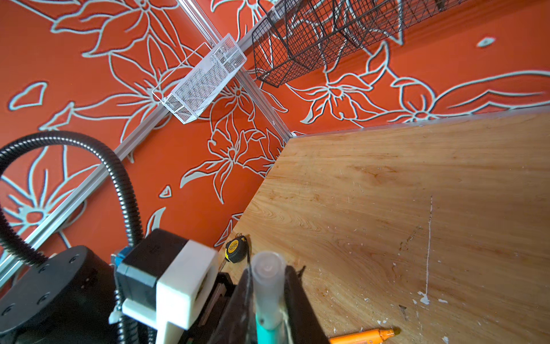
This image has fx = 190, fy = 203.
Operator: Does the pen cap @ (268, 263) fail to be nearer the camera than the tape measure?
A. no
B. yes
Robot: A
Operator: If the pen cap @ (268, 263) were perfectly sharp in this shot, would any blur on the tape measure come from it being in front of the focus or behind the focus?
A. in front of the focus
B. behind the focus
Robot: B
